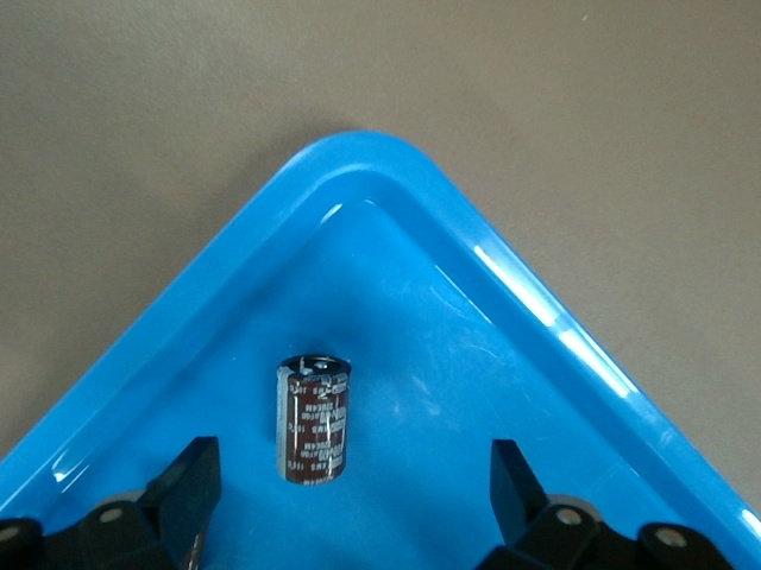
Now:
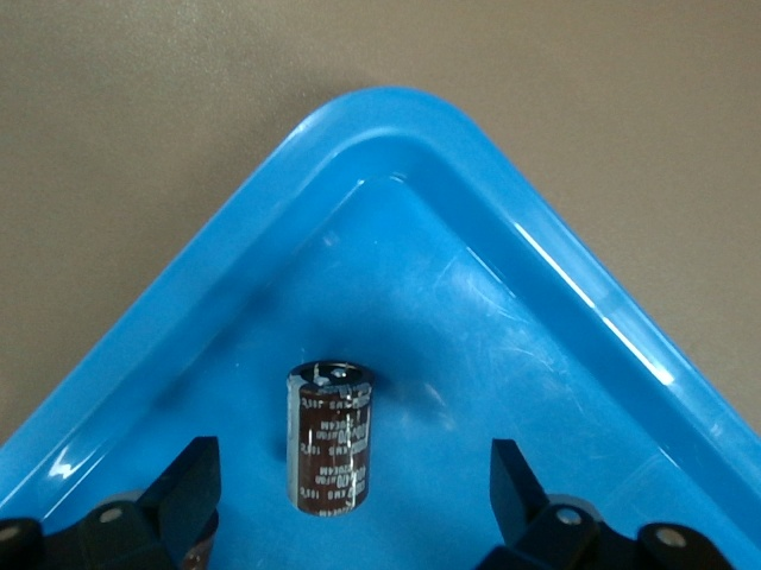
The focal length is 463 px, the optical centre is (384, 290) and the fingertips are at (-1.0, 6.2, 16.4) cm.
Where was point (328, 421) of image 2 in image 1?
[311, 404]
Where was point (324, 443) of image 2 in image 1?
[308, 423]
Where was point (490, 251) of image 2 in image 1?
[450, 266]
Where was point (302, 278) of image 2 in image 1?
[290, 284]
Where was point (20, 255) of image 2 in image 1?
[46, 263]
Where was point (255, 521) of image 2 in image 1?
[247, 494]
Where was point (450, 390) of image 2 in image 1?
[415, 379]
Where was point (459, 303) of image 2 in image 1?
[423, 306]
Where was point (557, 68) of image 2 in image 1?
[504, 110]
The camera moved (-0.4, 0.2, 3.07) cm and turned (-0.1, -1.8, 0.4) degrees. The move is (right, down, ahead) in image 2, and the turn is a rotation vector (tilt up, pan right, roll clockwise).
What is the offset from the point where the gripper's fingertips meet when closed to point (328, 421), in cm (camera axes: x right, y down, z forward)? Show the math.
Match in image 1: (311, 404)
Lens distortion: small
With the camera's turn undone = (311, 404) rotated by (0.1, 1.8, -0.4) degrees = (327, 403)
Parallax in y = 403 - 421 = -18 px
Pixels from centre = 403 - 290 = 113 px
Depth = (focal length · move down - pixels from centre · move ahead) / parallax = (463 · 0.2 - 113 · 3.07) / (-18) = (92.6 - 346.91) / (-18) = -254.31 / (-18) = 14.1 cm
Right of the camera = (x - centre x) · depth / focal length = (328 - 384) · 14.1 / 463 = -1.7 cm
Down from the camera = (y - centre y) · depth / focal length = (421 - 290) · 14.1 / 463 = 4.0 cm
Offset = (right, down, depth) - fingertips = (-1.7, 4.0, 14.1) - (-1.0, 6.2, 16.4) = (-0.7, -2.2, -2.3) cm
Would closing now pinch that exact spot? no
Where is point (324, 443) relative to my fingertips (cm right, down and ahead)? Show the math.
Match in image 1: (308, 423)
Lens distortion: small
With the camera's turn undone = (308, 423) rotated by (0.1, 1.8, -0.4) degrees = (324, 422)
Parallax in y = 422 - 443 = -21 px
Pixels from centre = 422 - 290 = 132 px
Depth = (focal length · move down - pixels from centre · move ahead) / parallax = (463 · 0.2 - 132 · 3.07) / (-21) = (92.6 - 405.24) / (-21) = -312.64 / (-21) = 14.9 cm
Right of the camera = (x - centre x) · depth / focal length = (324 - 384) · 14.9 / 463 = -1.9 cm
Down from the camera = (y - centre y) · depth / focal length = (443 - 290) · 14.9 / 463 = 4.9 cm
Offset = (right, down, depth) - fingertips = (-1.9, 4.9, 14.9) - (-1.0, 6.2, 16.4) = (-0.9, -1.3, -1.5) cm
Would closing now pinch that exact spot? maybe
